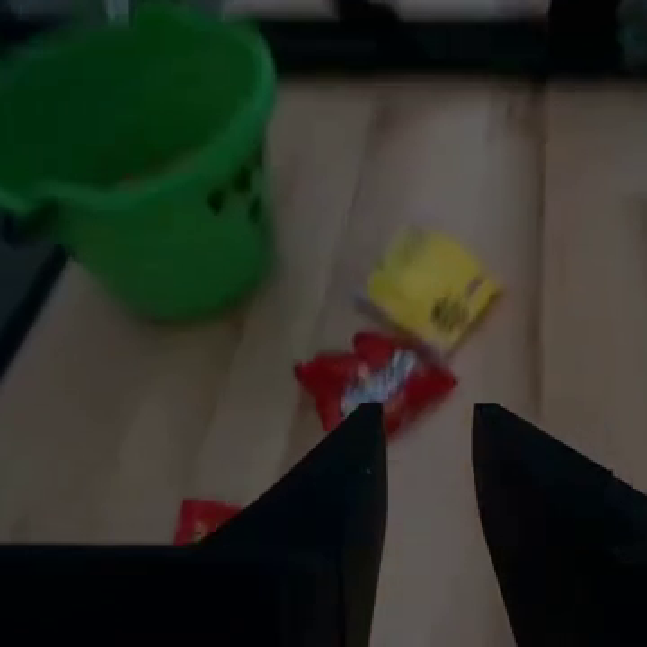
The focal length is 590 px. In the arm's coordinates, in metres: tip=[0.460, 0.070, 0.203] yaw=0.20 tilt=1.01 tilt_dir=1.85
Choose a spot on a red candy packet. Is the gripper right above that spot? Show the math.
Red candy packet: at (387, 374)
Where the gripper would land: (454, 627)
Offset right in the picture ~ -0.027 m
Offset up in the picture ~ 0.123 m
Picture right, in the arm's axes = (cos(yaw), sin(yaw)) = (cos(0.20), sin(0.20)) = (0.980, 0.199)
Picture up, in the arm's axes = (-sin(yaw), cos(yaw)) = (-0.199, 0.980)
Move = offset right * picture right + offset up * picture up = -0.027 * (0.980, 0.199) + 0.123 * (-0.199, 0.980) = (-0.051, 0.115) m
Target = tip + move = (0.460, 0.070) + (-0.051, 0.115) = (0.409, 0.185) m
Distance to move = sqrt((-0.051)**2 + 0.115**2) = 0.126 m
Lined up (within 0.02 m)? 0.126 >= 0.02, so no
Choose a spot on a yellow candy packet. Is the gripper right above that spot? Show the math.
Yellow candy packet: at (432, 290)
Where the gripper would land: (454, 627)
Offset right in the picture ~ 0.001 m
Offset up in the picture ~ 0.182 m
Picture right, in the arm's axes = (cos(yaw), sin(yaw)) = (cos(0.20), sin(0.20)) = (0.980, 0.199)
Picture up, in the arm's axes = (-sin(yaw), cos(yaw)) = (-0.199, 0.980)
Move = offset right * picture right + offset up * picture up = 0.001 * (0.980, 0.199) + 0.182 * (-0.199, 0.980) = (-0.035, 0.179) m
Target = tip + move = (0.460, 0.070) + (-0.035, 0.179) = (0.425, 0.249) m
Distance to move = sqrt((-0.035)**2 + 0.179**2) = 0.182 m
Lined up (within 0.02 m)? 0.182 >= 0.02, so no
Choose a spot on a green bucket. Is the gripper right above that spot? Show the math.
Green bucket: at (112, 137)
Where the gripper would land: (454, 627)
Offset right in the picture ~ -0.194 m
Offset up in the picture ~ 0.268 m
Picture right, in the arm's axes = (cos(yaw), sin(yaw)) = (cos(0.20), sin(0.20)) = (0.980, 0.199)
Picture up, in the arm's axes = (-sin(yaw), cos(yaw)) = (-0.199, 0.980)
Move = offset right * picture right + offset up * picture up = -0.194 * (0.980, 0.199) + 0.268 * (-0.199, 0.980) = (-0.243, 0.224) m
Target = tip + move = (0.460, 0.070) + (-0.243, 0.224) = (0.217, 0.294) m
Distance to move = sqrt((-0.243)**2 + 0.224**2) = 0.330 m
Lined up (within 0.02 m)? 0.330 >= 0.02, so no
